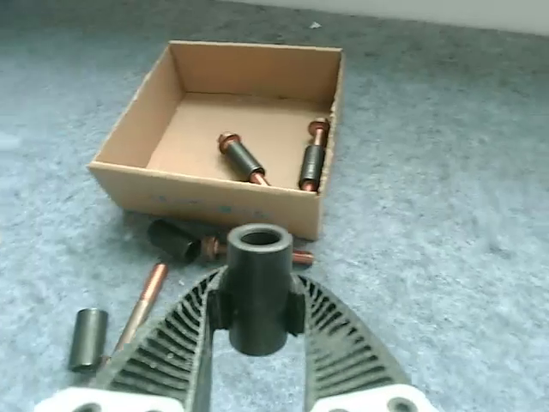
[request] Which one is deeper in the image, the sleeve at pixel [255, 251] or the surface at [183, 248]?
[reply] the surface at [183, 248]
[request] Length of the straight line joining the sleeve at pixel [255, 251] and the surface at [183, 248]? (in centimeters)
[reply] about 16.2 cm
[request] What's the camera depth reading for the surface at [272, 146]? (in centimeters)
[reply] about 32.0 cm
[request] Quick one: depth of the surface at [389, 335]? (in centimeters)
[reply] about 22.4 cm
[request] What depth would a depth sensor at the camera report for the surface at [479, 246]? (in centimeters)
[reply] about 25.2 cm
[request] Under 79 cm from the camera, the surface at [418, 52]?
[reply] yes
